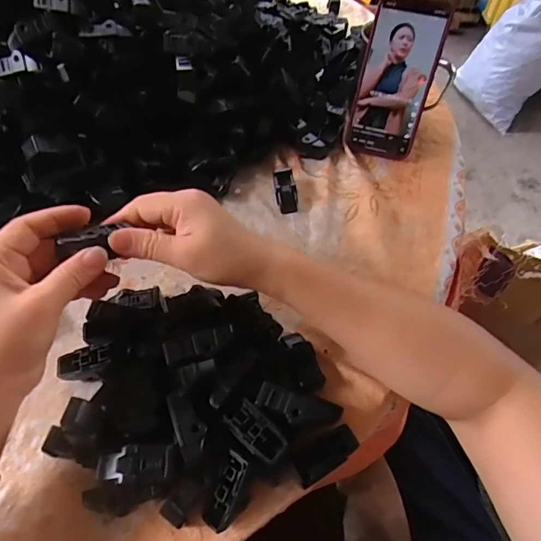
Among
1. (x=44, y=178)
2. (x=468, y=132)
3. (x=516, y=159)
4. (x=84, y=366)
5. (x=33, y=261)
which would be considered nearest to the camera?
(x=33, y=261)

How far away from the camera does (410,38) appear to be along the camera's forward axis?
0.425 meters

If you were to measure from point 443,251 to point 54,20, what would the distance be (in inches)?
16.41

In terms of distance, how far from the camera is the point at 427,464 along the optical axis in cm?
52.5

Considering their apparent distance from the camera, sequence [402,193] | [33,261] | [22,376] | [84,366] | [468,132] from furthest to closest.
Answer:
[468,132]
[402,193]
[84,366]
[33,261]
[22,376]

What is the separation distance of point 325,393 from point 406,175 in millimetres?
263

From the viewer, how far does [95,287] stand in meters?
0.293

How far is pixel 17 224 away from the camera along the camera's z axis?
261 millimetres

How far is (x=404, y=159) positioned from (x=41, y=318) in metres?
0.396

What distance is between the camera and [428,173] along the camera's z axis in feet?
1.535

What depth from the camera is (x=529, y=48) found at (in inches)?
43.34

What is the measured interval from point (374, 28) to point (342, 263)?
9.69 inches

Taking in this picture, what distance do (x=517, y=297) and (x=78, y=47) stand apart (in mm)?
651

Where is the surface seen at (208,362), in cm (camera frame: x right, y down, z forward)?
(-4.2, 6.2, 28.8)

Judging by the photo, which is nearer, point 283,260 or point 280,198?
point 283,260

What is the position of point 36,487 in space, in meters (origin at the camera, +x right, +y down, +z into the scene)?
(-0.160, 0.149, 0.291)

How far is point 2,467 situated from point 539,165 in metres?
1.397

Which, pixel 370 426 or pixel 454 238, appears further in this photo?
pixel 454 238

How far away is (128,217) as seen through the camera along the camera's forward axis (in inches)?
11.69

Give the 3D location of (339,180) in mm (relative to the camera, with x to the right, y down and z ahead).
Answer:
(75, -99, 462)

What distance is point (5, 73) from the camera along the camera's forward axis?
377 mm

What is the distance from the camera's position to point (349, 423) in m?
0.336

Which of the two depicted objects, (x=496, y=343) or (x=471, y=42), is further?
(x=471, y=42)
